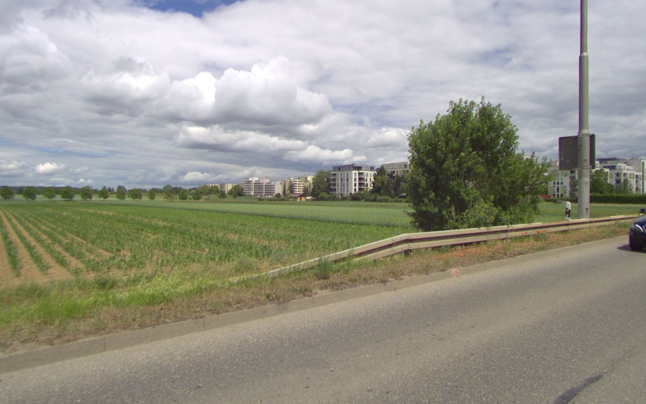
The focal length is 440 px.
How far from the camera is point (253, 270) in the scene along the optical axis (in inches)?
556

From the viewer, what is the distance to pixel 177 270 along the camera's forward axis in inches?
551

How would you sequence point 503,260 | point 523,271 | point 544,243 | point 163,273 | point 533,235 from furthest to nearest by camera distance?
point 163,273 → point 533,235 → point 544,243 → point 503,260 → point 523,271

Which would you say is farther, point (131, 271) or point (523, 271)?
point (131, 271)

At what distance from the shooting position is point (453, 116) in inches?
404

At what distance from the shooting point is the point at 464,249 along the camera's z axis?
9.59 m

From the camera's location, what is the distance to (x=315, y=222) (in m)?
38.6

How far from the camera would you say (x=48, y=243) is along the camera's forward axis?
22.5 metres

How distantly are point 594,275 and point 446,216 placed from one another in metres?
3.15

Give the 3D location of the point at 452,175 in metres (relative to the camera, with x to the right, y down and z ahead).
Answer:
(2.96, -0.59, 10.02)

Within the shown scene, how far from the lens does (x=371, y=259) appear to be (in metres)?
7.84

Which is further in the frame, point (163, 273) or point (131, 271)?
point (131, 271)

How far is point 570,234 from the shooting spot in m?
13.0

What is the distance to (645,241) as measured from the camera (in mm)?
11929

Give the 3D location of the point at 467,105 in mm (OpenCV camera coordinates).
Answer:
(3351, -2164, 10214)

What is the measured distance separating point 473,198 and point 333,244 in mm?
12438

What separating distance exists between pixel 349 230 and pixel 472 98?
19523 mm

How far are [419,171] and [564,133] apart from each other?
9.64m

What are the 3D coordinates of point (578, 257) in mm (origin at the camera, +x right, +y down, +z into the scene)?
(5900, 1230, 10308)

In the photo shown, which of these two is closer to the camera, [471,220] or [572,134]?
[471,220]

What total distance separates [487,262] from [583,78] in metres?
11.0

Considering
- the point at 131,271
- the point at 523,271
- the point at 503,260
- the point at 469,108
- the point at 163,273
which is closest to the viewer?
the point at 523,271

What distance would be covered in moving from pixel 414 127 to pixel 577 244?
5.29 meters
